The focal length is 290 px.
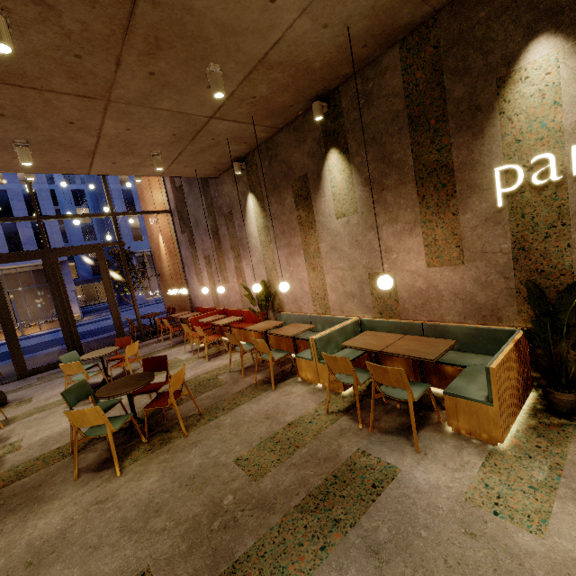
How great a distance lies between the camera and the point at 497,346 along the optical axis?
3.57m

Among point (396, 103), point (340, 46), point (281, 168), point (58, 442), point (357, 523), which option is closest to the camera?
point (357, 523)

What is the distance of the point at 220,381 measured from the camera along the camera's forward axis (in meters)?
5.56

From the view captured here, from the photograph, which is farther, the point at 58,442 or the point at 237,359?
the point at 237,359

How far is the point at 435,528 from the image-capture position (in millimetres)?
2105

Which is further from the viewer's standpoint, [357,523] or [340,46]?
[340,46]

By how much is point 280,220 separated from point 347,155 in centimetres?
212

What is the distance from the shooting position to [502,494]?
227 centimetres

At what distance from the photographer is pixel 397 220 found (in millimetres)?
4305

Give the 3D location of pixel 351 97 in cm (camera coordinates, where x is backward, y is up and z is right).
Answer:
(-445, 294, 98)

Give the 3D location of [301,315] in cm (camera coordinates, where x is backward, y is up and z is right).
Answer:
(-635, -61, 31)

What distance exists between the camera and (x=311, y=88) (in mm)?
4480

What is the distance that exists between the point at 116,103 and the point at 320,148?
10.3 ft

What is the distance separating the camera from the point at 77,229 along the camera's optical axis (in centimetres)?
4931

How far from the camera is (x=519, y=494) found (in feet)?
7.36

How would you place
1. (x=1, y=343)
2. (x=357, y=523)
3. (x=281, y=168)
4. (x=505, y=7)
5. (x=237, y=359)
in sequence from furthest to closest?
(x=1, y=343) → (x=237, y=359) → (x=281, y=168) → (x=505, y=7) → (x=357, y=523)

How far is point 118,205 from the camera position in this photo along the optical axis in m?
31.1

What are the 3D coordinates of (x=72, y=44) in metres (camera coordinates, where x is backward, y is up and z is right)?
(-2.89, 2.45, -2.17)

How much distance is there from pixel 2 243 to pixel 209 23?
33185 millimetres

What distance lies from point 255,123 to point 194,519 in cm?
577

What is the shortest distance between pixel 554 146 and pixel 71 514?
20.0 feet

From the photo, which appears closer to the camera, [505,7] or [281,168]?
[505,7]

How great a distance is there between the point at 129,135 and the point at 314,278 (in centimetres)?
415
